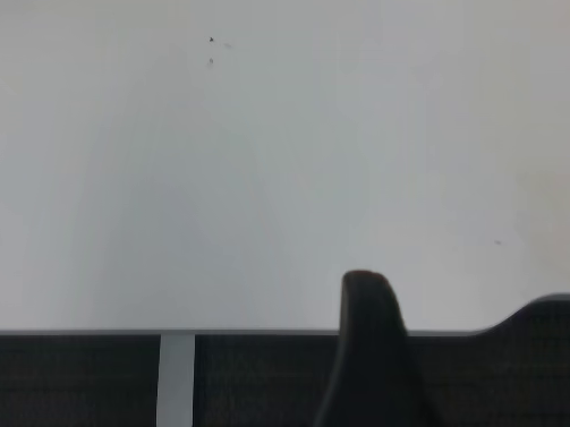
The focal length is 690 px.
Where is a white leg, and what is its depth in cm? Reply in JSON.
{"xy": [176, 376], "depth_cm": 129.3}
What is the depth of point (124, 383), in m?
1.31
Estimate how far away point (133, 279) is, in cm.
48.7
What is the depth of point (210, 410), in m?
1.28
